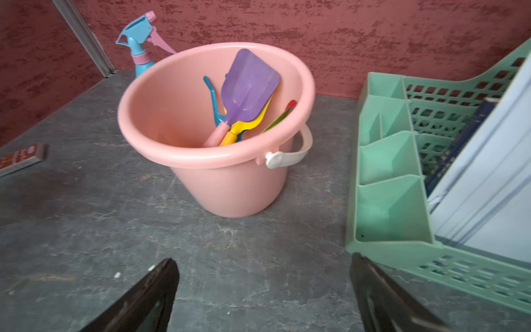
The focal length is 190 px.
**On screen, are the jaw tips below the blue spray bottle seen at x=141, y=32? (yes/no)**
yes

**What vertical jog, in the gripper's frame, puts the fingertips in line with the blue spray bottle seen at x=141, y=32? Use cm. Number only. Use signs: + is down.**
-13.4

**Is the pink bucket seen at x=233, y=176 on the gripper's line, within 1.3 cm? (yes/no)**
no

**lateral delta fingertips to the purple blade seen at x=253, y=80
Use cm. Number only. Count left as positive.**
+1.5

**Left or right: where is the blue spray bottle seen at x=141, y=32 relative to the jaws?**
left

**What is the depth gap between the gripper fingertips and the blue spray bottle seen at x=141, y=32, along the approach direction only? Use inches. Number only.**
13.3

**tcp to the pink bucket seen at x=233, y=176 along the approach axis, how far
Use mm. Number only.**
102

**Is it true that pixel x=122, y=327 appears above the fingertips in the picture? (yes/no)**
no

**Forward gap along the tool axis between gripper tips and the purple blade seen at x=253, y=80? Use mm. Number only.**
233

